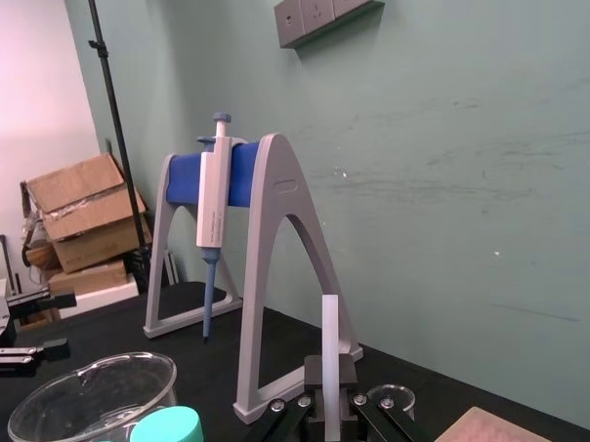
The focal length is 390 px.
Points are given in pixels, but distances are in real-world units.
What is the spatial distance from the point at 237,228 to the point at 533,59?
38.62 inches

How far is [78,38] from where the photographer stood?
93.29 inches

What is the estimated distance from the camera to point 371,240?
80.8 cm

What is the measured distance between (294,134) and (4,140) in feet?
7.010

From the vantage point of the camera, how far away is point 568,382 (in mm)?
552

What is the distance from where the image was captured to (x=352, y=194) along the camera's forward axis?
82.4 cm

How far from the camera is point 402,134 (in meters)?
0.692

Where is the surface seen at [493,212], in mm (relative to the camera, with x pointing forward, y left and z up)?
(591, -311, 14)

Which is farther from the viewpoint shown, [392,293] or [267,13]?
[267,13]

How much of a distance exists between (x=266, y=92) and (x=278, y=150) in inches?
26.18

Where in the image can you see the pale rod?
[332, 353]

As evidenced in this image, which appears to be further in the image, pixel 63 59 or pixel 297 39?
pixel 63 59

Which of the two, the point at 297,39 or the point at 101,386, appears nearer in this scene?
the point at 101,386

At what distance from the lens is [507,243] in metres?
0.583

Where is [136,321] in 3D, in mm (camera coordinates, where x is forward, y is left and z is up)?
(675, 277, -176)

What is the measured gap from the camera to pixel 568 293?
52.9 cm

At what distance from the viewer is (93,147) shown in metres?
2.564

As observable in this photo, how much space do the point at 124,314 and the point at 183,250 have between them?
3.479 ft
